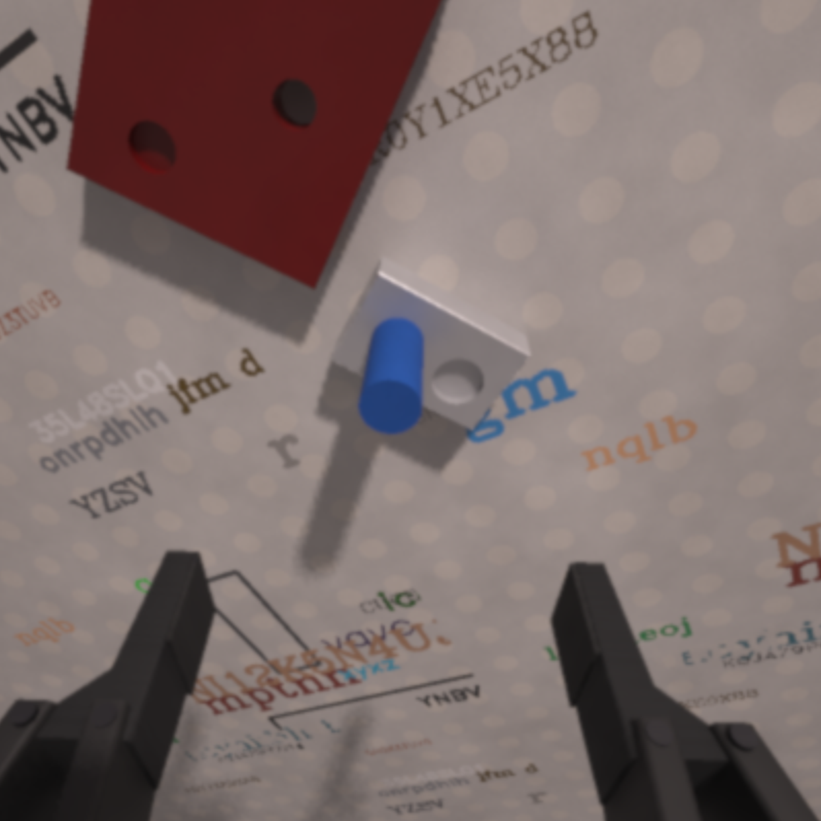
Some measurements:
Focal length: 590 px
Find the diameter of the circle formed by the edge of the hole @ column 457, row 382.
0.019 meters

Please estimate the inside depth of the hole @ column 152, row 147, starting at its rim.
0.004 meters

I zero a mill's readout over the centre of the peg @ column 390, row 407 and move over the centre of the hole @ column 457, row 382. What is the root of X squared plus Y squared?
0.027 meters

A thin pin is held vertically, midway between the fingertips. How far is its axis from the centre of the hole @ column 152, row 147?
0.113 meters

